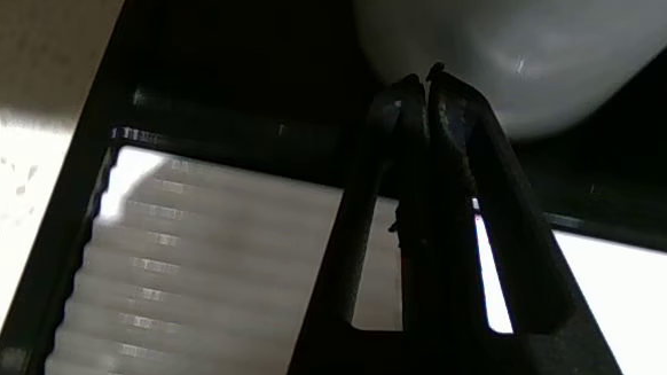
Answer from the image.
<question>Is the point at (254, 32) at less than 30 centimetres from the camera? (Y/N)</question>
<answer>Y</answer>
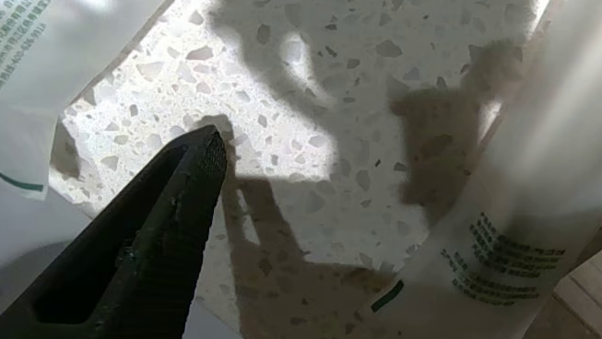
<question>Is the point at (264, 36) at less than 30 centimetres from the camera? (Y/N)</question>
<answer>Y</answer>
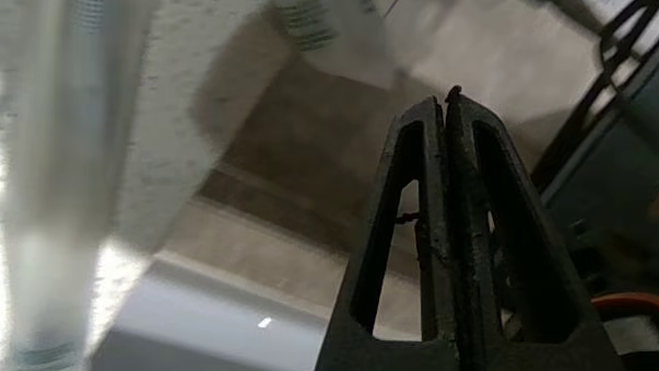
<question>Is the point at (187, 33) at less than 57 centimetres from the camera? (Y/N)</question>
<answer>Y</answer>
